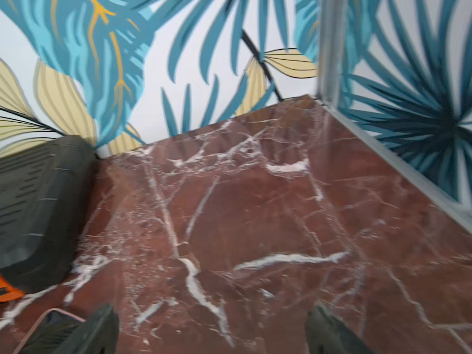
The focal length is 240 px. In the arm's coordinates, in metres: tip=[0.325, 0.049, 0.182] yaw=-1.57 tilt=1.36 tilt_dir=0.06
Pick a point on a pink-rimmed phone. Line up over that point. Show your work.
Pink-rimmed phone: pixel (50, 327)
Spot straight below the gripper: below the picture
Gap right in the picture ≈ -0.237 m
Gap up in the picture ≈ 0.074 m
Picture right, in the arm's axes = (cos(yaw), sin(yaw)) = (cos(-1.57), sin(-1.57)) = (0.001, -1.000)
Picture up, in the arm's axes = (-sin(yaw), cos(yaw)) = (1.000, 0.001)
Move = gap right * picture right + gap up * picture up = -0.237 * (0.001, -1.000) + 0.074 * (1.000, 0.001) = (0.074, 0.237) m
Goal = tip + move = (0.325, 0.049) + (0.074, 0.237) = (0.399, 0.286) m
Distance to move = sqrt(0.074^2 + 0.237^2) = 0.248 m
Lined up to begin with (within 0.02 m)? 0.248 >= 0.02, so no
